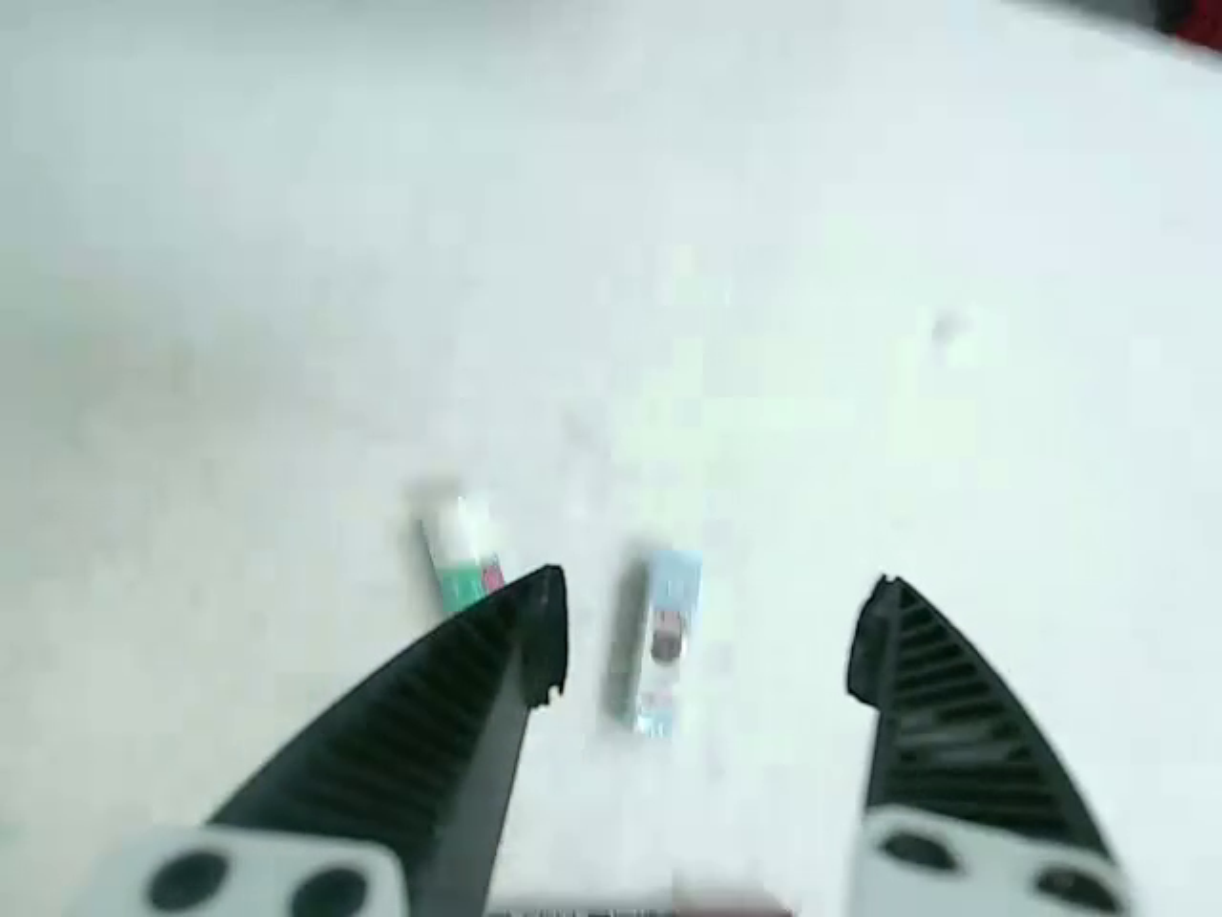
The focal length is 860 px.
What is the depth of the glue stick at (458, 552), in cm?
32.8
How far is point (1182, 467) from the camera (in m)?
0.449
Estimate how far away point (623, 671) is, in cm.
33.9
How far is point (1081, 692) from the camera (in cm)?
39.9
